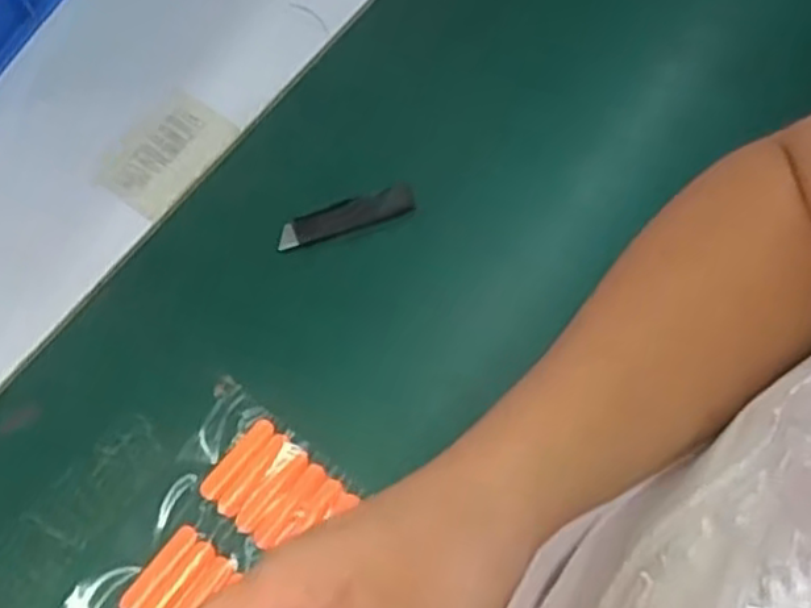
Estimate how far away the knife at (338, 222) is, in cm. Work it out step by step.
Edge pixels: (280, 238), (413, 196)
Actual span parallel to the image plane ≈ 10.5 cm
Apparent span = √((413 − 280)² + (238 − 196)²) = 139 px
Focal length ≈ 900 px
Depth = focal length × actual span ÷ apparent span = 900 × 10.5 ÷ 139 = 68.0 cm
